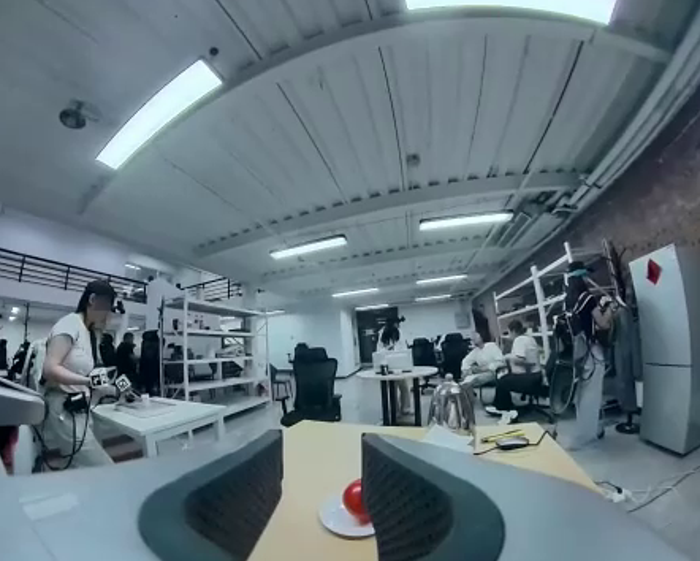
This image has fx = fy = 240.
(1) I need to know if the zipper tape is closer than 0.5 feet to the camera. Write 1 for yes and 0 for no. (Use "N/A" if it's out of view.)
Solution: N/A
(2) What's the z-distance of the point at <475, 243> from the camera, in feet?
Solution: about 13.9 feet
